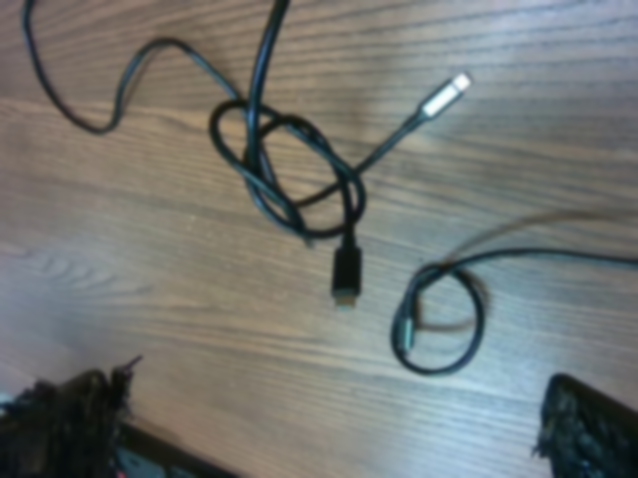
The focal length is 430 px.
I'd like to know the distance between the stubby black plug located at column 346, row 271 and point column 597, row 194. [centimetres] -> 14.3 cm.
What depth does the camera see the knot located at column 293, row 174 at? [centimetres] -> 29.5 cm.
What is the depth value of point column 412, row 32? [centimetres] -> 23.0 cm.
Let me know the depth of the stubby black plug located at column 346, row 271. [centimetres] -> 17.9 cm.
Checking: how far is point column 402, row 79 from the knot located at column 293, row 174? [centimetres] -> 9.6 cm.
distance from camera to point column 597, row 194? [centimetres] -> 21.6 cm.
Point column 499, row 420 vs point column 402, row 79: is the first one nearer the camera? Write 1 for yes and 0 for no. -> 0
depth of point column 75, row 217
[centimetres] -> 42.1 cm.
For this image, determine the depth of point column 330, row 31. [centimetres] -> 25.0 cm.
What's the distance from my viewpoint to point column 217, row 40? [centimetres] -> 28.5 cm.
